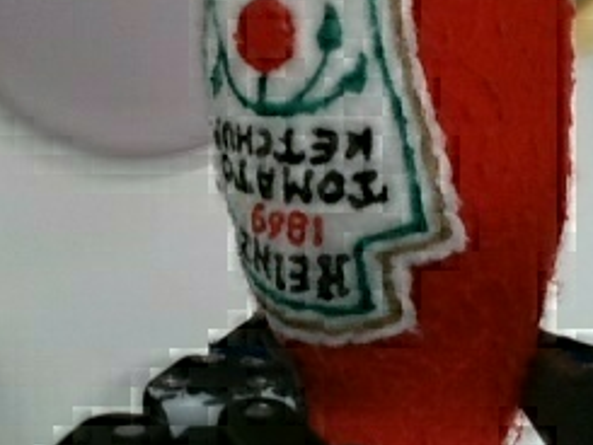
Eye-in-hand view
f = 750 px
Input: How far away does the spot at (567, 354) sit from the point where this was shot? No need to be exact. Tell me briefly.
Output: Close to 14cm.
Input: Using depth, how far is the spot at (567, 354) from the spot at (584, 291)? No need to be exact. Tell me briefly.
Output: Around 32cm, point to point.
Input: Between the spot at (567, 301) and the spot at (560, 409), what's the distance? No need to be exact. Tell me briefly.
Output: Approximately 31cm.
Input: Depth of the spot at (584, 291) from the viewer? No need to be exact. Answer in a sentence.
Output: It's roughly 44cm from the lens.
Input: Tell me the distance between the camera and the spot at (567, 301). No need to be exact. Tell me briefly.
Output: About 44cm from the camera.
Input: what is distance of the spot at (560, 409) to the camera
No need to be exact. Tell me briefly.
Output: Roughly 14cm from the viewpoint.
